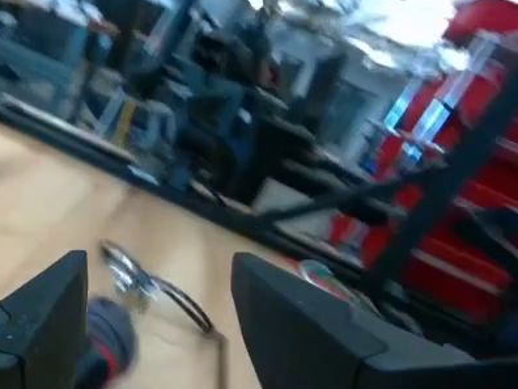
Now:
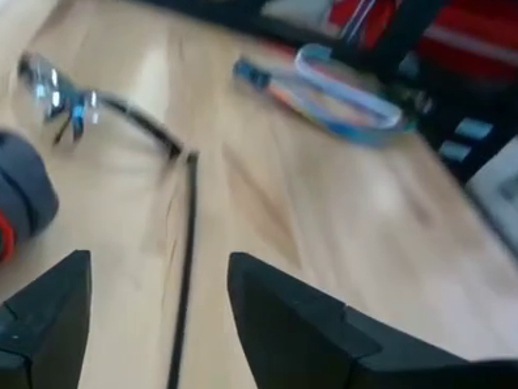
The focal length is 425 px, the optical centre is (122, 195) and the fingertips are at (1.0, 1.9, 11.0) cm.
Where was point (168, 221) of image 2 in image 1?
[205, 388]
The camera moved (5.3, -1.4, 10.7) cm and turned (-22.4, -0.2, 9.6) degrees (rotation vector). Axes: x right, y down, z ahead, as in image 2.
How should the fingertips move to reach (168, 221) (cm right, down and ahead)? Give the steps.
In image 1: (205, 388)
Lens distortion: small
With the camera's turn undone = (205, 388) rotated by (22.4, 0.2, -9.6) degrees = (215, 196)
Disparity in x = 215 - 168 = 47 px
Pixels from centre = 215 - 122 = 93 px
Depth = (focal length · move right - pixels from centre · move ahead) / disparity = (425 · 5.3 - 93 · 10.7) / 47 = (2252.5 - 995.1) / 47 = 1257.4 / 47 = 26.8 cm
Right of the camera = (x - centre x) · depth / focal length = (168 - 122) · 26.8 / 425 = 2.9 cm
Down from the camera = (y - centre y) · depth / focal length = (221 - 195) · 26.8 / 425 = 1.6 cm
Offset = (right, down, depth) - fingertips = (2.9, 1.6, 26.8) - (1.0, 1.9, 11.0) = (1.9, -0.3, 15.8) cm
Between the fingers? no
